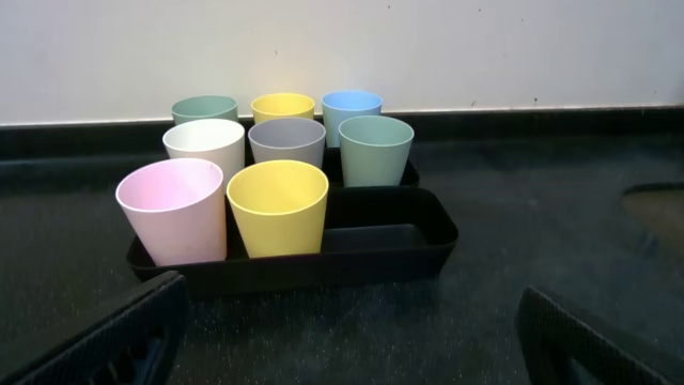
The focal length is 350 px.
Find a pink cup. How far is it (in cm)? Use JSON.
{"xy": [174, 210], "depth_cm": 23.6}
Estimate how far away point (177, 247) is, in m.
0.258
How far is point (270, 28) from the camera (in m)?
0.434
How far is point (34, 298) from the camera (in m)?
0.277
